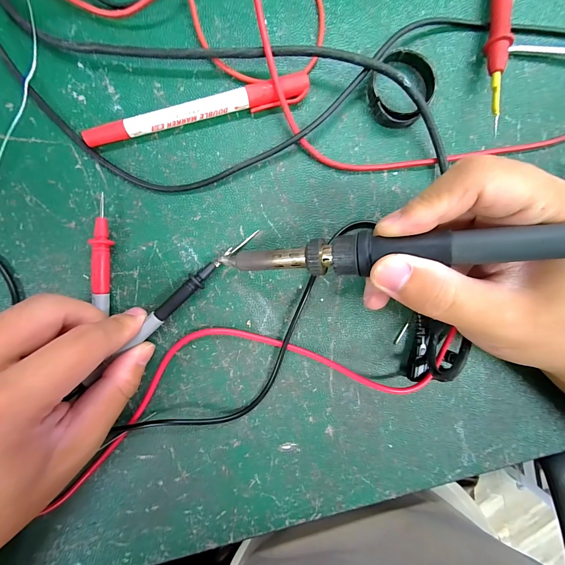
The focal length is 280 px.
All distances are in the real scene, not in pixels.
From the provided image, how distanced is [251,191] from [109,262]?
0.10 metres

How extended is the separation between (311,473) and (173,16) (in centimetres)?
31.0

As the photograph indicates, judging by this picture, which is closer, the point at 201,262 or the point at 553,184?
the point at 553,184

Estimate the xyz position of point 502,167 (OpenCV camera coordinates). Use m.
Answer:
(0.083, -0.044, 0.107)

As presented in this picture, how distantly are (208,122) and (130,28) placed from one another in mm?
72

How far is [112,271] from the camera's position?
17.9 cm

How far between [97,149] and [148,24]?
8.4 cm

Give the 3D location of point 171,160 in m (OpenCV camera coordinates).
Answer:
(-0.071, -0.077, 0.180)

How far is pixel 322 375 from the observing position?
0.19 m

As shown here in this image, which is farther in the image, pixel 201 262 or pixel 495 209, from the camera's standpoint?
pixel 201 262

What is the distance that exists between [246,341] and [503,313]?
138 millimetres

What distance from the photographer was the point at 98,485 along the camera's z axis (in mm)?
184

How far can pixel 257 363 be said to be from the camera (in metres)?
0.19

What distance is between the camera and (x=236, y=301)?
0.19 metres

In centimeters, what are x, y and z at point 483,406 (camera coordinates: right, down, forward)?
(14.5, 8.9, 20.4)

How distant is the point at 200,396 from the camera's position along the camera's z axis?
0.613ft

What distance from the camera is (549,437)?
0.685ft

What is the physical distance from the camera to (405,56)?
7.14 inches

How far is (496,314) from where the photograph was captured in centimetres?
11.9

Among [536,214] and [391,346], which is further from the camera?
[391,346]
